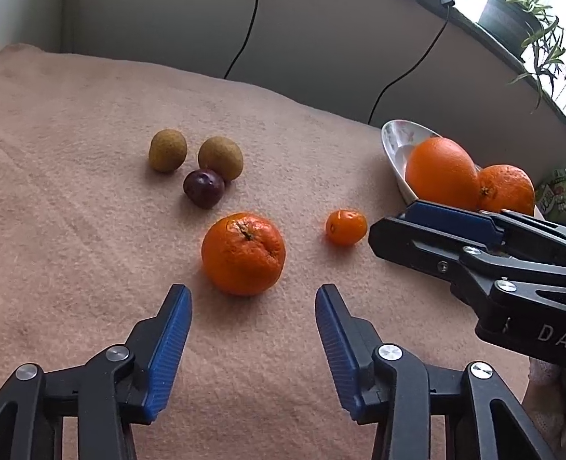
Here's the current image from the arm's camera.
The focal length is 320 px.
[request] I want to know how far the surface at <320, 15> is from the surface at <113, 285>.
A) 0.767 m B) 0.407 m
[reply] B
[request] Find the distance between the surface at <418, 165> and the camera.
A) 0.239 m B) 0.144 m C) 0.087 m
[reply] A
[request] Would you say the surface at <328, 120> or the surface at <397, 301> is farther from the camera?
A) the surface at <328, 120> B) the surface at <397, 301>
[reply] A
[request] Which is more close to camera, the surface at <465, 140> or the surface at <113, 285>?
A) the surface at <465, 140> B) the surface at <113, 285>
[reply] B
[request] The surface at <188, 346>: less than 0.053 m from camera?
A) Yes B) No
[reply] B
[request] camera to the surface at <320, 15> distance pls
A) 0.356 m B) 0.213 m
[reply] A
